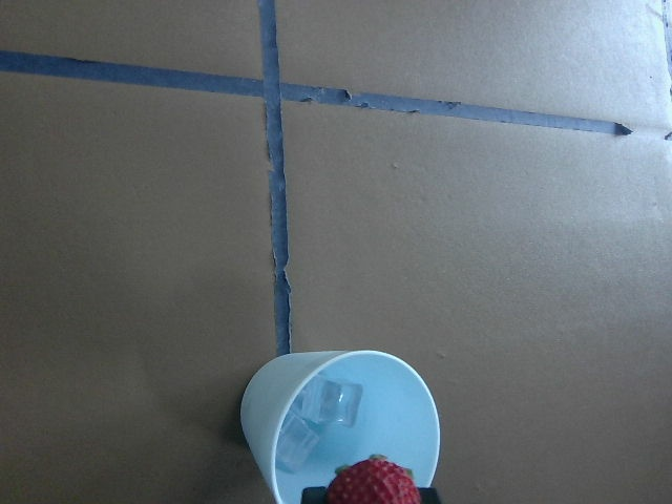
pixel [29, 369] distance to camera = 8.6 inches
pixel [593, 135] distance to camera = 15.7 inches
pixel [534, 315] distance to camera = 14.0 inches
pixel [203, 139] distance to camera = 10.3 inches
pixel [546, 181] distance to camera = 14.6 inches
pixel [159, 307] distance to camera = 9.7 inches
